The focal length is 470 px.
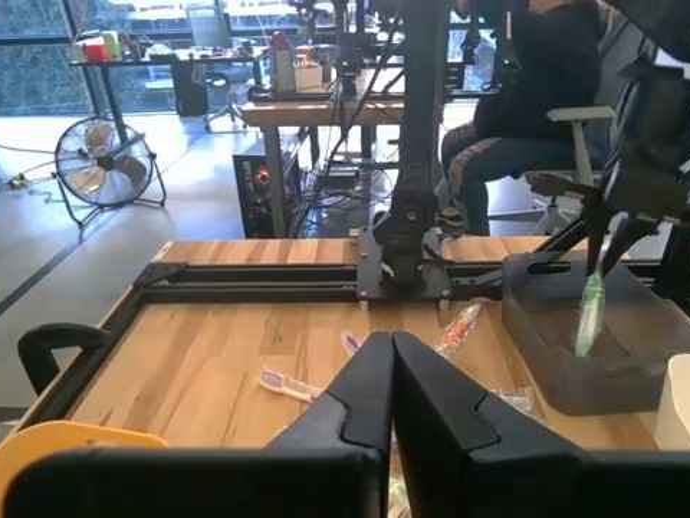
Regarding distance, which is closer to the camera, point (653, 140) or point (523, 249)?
point (653, 140)

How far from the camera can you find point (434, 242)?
68.2 cm

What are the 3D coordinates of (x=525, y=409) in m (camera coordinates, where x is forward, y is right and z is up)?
(0.459, 0.181, -0.151)

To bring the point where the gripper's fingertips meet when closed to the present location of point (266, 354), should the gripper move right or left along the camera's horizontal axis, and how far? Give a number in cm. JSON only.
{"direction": "left", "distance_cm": 10.6}

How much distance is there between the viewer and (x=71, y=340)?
0.549 meters

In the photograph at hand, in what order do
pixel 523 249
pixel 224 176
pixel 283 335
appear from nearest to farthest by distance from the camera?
pixel 283 335, pixel 523 249, pixel 224 176

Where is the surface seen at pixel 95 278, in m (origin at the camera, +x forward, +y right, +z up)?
(2.459, -1.310, -0.103)

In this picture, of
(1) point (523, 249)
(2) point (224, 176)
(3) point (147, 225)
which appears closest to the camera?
(1) point (523, 249)

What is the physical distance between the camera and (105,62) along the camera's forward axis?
3.590 m

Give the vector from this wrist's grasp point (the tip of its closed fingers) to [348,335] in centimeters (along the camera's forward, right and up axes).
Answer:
(47.0, -0.8, -7.6)

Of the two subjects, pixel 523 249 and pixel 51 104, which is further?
pixel 51 104

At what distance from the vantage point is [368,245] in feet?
2.413

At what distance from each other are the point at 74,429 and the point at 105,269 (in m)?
2.430

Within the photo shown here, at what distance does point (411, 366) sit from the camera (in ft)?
0.279

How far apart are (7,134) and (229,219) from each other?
9.874 ft

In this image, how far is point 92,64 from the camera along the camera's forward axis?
3.584 meters

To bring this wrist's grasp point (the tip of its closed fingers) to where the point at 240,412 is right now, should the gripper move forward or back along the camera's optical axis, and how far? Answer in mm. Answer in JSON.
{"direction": "forward", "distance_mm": 372}

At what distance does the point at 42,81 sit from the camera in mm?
4552

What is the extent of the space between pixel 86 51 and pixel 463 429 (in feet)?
14.161

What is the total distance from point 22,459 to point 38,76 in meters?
5.341

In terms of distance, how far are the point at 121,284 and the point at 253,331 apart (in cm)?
207.9

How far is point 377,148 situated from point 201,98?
2.022 m

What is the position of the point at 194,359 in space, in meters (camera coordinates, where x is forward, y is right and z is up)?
(0.557, -0.179, -0.119)

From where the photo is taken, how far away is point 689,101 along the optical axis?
1.352 ft

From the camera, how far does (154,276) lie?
0.688 m

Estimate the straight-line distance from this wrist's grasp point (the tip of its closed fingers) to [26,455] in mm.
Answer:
389
